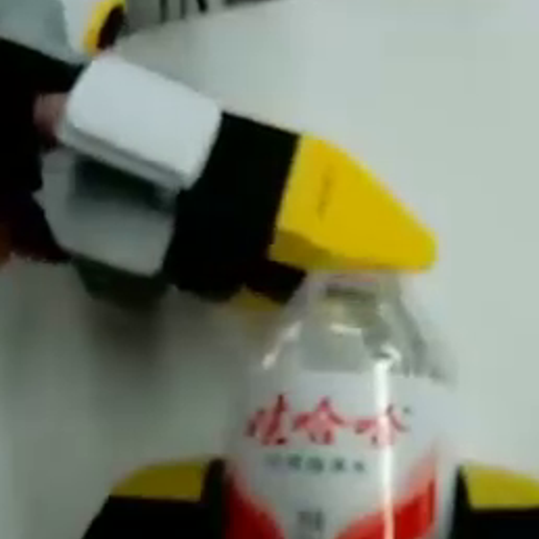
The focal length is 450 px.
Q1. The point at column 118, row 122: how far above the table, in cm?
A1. 10.4

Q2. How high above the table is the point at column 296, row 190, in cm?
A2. 8.2

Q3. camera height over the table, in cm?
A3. 14.2

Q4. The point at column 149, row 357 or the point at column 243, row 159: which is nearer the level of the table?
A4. point at column 149, row 357

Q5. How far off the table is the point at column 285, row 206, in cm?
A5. 8.1

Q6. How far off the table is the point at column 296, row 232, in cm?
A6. 7.9

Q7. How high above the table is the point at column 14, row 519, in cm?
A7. 0.0

